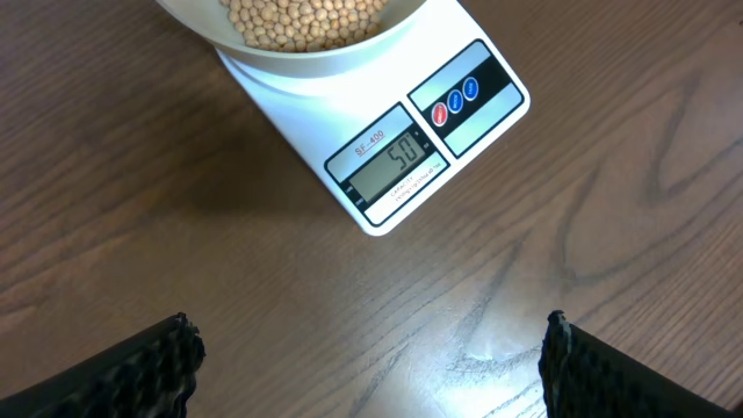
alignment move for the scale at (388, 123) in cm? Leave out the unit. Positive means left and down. (-0.9, -1.2)
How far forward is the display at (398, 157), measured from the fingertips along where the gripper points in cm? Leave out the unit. 17.1
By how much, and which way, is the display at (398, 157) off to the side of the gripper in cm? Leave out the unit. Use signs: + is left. -1.6
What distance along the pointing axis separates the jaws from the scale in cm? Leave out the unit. 18.0
